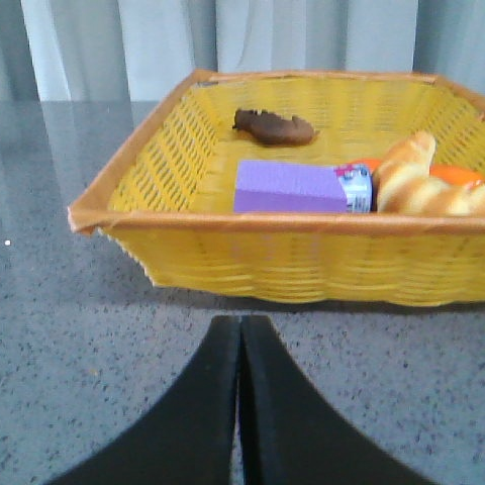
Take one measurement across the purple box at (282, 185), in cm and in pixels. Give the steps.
Actual size ≈ 6.0 cm
Opposite edges: (235, 185), (341, 185)
Size in pixels = 341 - 235 = 106 px
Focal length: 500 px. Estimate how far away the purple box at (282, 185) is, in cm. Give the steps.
Depth = focal length × actual size / size in pixels = 500 × 6.0 / 106 = 28.3 cm
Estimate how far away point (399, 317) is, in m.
0.29
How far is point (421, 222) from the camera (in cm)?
22.9
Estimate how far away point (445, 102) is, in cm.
50.4
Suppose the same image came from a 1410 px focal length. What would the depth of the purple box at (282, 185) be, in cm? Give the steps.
Depth = focal length × actual size / size in pixels = 1410 × 6.0 / 106 = 79.8 cm
